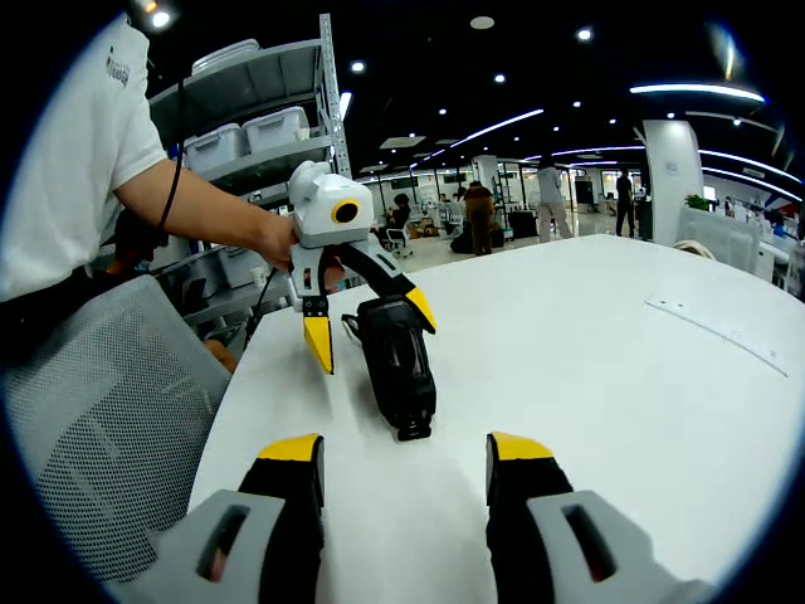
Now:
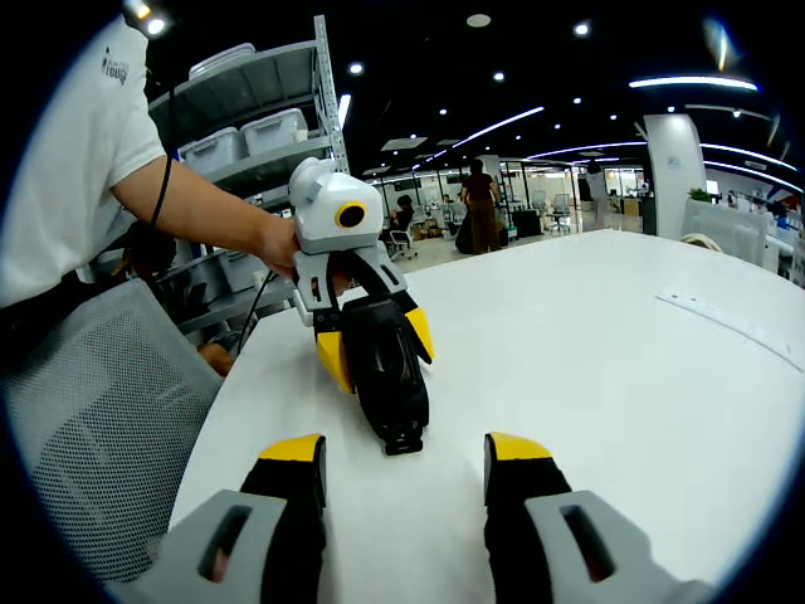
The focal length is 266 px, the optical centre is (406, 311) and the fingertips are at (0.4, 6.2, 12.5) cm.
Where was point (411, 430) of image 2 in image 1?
[421, 418]
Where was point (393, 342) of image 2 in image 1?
[406, 340]
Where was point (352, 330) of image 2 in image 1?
[368, 330]
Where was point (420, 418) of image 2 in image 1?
[429, 407]
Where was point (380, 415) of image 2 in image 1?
[392, 405]
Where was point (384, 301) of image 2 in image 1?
[396, 302]
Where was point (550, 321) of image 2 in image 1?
[544, 322]
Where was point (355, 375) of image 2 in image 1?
[370, 368]
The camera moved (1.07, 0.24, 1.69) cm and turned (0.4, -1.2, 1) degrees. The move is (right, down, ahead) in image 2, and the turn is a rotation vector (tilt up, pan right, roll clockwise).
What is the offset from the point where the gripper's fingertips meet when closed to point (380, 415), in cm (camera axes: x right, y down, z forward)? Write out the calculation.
Same point in image 1: (392, 405)
Lens distortion: small
Without the rotation = (392, 405) rotated by (-0.4, 1.2, -1) degrees = (399, 407)
Disparity in x = 399 - 380 = 19 px
Pixels from centre = 399 - 406 = -7 px
Depth = (focal length · move right - pixels from centre · move ahead) / disparity = (266 · 1.07 - (-7) · 1.69) / 19 = (284.62 - (-11.83)) / 19 = 296.45 / 19 = 15.6 cm
Right of the camera ≈ -1.6 cm
Down from the camera ≈ 6.5 cm
From the fingertips = (right, down, depth) - fingertips = (-1.6, 6.5, 15.6) - (0.4, 6.2, 12.5) = (-2.0, 0.3, 3.1) cm
Would closing now pinch that exact spot? no
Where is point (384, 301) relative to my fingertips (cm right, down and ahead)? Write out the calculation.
Same point in image 1: (396, 302)
Lens distortion: small
Without the rotation = (396, 302) rotated by (-0.4, 1.2, -1) degrees = (401, 304)
Disparity in x = 401 - 384 = 17 px
Pixels from centre = 401 - 406 = -5 px
Depth = (focal length · move right - pixels from centre · move ahead) / disparity = (266 · 1.07 - (-5) · 1.69) / 17 = (284.62 - (-8.45)) / 17 = 293.07 / 17 = 17.2 cm
Right of the camera = (x - centre x) · depth / focal length = (384 - 406) · 17.2 / 266 = -1.4 cm
Down from the camera = (y - centre y) · depth / focal length = (301 - 311) · 17.2 / 266 = -0.6 cm
From the fingertips = (right, down, depth) - fingertips = (-1.4, -0.6, 17.2) - (0.4, 6.2, 12.5) = (-1.8, -6.8, 4.7) cm
Would closing now pinch that exact spot? no
